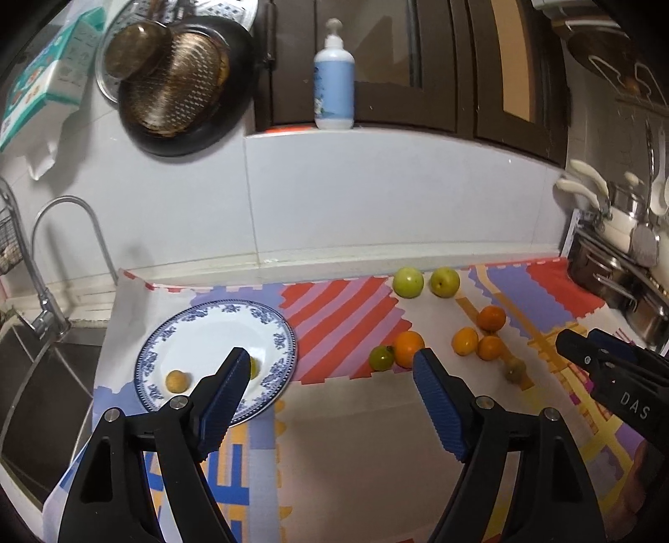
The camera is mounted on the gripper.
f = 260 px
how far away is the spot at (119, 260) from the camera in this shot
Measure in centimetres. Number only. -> 36.3
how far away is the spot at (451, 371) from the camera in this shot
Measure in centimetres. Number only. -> 26.7
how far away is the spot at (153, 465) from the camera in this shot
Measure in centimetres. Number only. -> 15.7
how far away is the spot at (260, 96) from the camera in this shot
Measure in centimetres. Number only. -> 32.2
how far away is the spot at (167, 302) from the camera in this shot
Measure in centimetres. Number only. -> 36.0
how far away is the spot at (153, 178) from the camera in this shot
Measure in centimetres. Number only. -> 30.5
